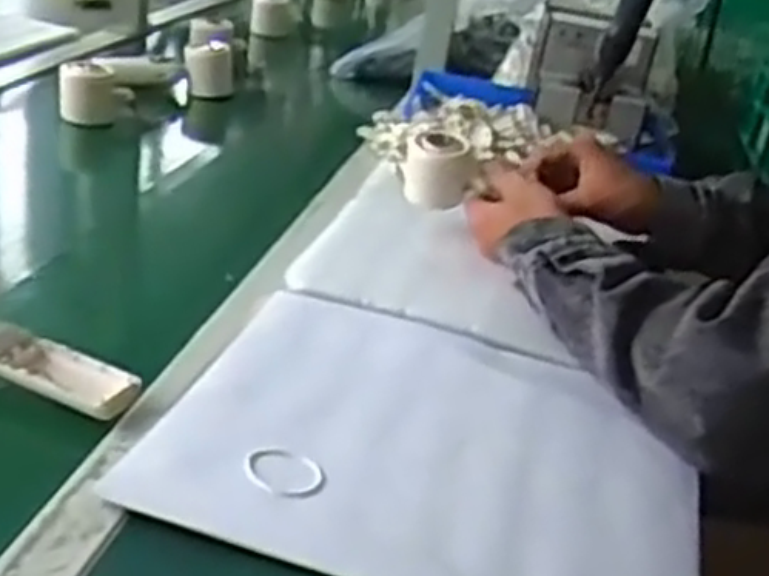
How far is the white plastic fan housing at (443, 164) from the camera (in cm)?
95.9
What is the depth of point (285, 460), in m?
0.601
